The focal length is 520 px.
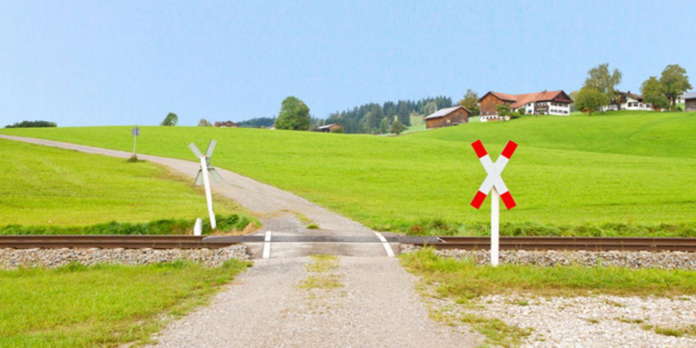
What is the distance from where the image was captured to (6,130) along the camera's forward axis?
74.4 meters

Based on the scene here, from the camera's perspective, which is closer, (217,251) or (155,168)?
(217,251)

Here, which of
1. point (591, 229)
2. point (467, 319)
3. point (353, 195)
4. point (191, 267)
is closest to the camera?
point (467, 319)

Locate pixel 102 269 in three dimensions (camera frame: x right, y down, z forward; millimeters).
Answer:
(-5321, 2073, 11367)

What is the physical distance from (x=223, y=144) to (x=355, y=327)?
5764 cm

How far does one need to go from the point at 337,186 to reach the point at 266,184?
15.1 feet

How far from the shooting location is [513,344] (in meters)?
6.39

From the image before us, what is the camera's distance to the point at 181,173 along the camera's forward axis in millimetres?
37156

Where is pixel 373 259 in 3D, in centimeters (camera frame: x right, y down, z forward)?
(61, 201, 1230)

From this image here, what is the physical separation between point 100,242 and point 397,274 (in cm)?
797

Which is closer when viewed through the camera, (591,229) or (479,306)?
(479,306)

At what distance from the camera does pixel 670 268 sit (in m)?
12.5

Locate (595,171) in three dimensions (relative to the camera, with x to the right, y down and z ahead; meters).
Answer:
(19.14, -0.21, 40.56)

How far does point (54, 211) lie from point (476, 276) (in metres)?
18.2

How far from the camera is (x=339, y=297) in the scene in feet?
28.7

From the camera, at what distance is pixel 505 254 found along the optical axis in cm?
1317

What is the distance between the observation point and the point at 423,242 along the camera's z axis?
14008 millimetres

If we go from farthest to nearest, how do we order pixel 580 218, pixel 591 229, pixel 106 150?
pixel 106 150 → pixel 580 218 → pixel 591 229

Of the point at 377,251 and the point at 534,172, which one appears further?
the point at 534,172

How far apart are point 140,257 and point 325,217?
919cm

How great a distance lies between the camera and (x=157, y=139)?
66.0 metres

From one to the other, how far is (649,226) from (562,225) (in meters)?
3.02

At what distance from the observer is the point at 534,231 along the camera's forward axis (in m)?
16.8
